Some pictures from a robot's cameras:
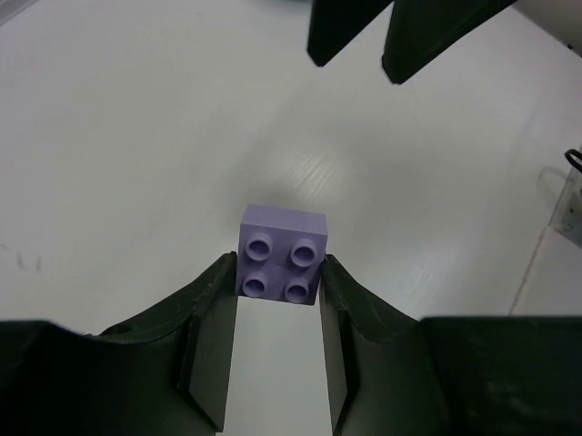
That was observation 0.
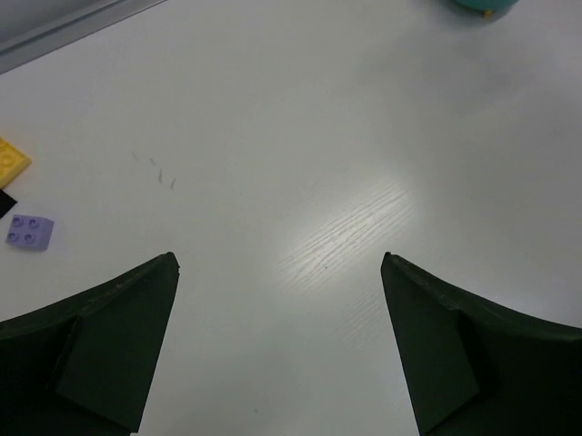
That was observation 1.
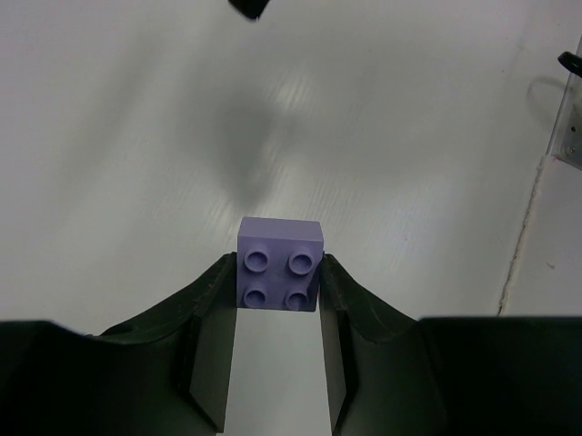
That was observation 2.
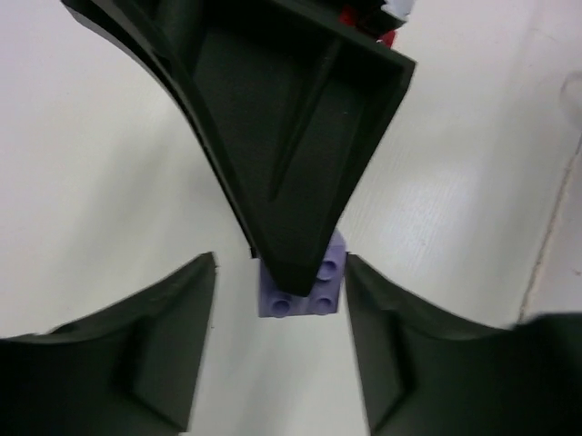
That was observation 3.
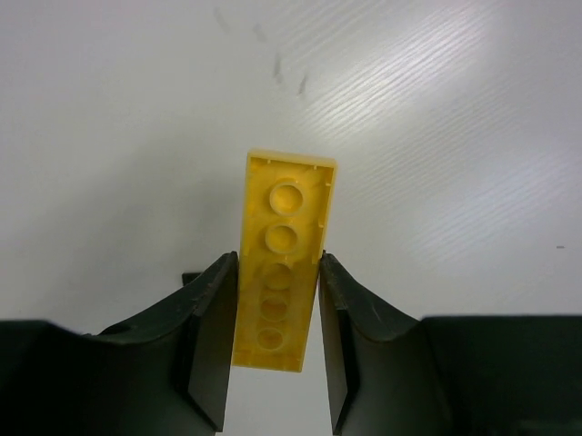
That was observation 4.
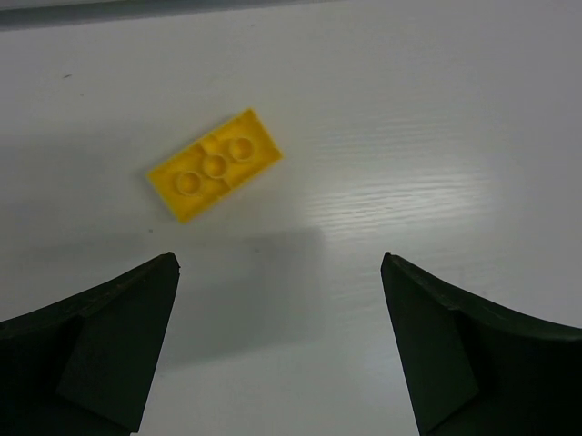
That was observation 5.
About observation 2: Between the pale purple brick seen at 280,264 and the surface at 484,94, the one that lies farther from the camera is the surface at 484,94.
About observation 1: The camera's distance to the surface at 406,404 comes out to 37 cm.
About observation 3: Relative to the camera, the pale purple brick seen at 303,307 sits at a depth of 13 cm.
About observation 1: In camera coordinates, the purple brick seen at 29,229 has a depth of 36 cm.
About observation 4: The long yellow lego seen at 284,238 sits 13 cm from the camera.
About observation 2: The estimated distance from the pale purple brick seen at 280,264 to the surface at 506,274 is 34 cm.
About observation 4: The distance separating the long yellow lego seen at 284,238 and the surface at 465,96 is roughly 15 cm.
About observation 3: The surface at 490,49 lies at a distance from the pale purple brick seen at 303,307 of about 39 cm.
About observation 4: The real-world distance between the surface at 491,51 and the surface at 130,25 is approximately 21 cm.
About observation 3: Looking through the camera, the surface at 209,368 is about 33 cm away.
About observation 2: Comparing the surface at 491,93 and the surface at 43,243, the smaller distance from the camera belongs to the surface at 43,243.
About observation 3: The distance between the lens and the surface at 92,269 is 32 cm.
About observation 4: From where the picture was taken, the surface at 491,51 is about 21 cm away.
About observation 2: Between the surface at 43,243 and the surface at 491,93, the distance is 48 cm.
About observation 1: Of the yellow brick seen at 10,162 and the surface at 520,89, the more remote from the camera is the surface at 520,89.
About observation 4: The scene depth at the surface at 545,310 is 24 cm.
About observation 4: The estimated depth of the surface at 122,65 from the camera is 20 cm.
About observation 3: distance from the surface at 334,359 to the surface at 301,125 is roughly 29 cm
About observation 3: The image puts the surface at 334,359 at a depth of 34 cm.
